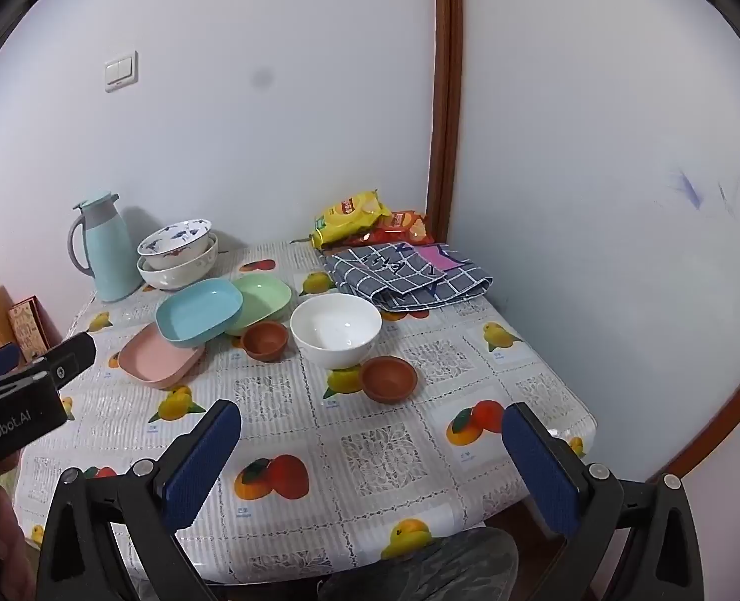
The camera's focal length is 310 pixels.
Seen from the camera, pixel (362, 82) lies at a depth of 61.6 cm.
The range from the camera to pixel (336, 541) is 22.4 cm.
Looking at pixel (574, 465) and pixel (352, 500), the camera sits closer to pixel (574, 465).
Pixel (578, 225) has a depth from the camera of 43.7 cm.
From the lens, pixel (384, 87) is about 63.8 cm away.
In camera coordinates, pixel (171, 418) has a depth of 31.9 cm.
